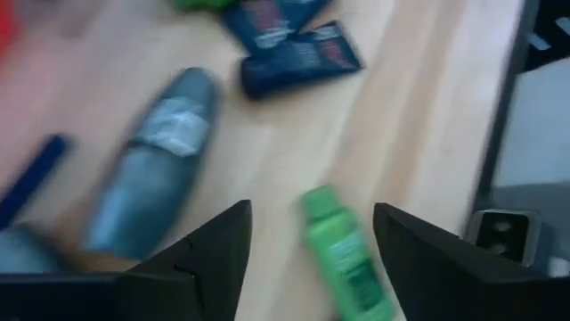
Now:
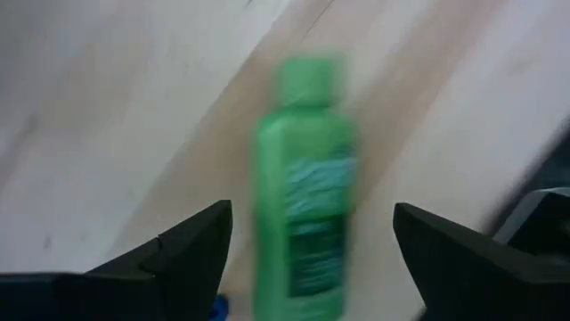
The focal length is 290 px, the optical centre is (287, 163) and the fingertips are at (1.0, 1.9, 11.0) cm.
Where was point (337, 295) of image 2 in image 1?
[385, 305]
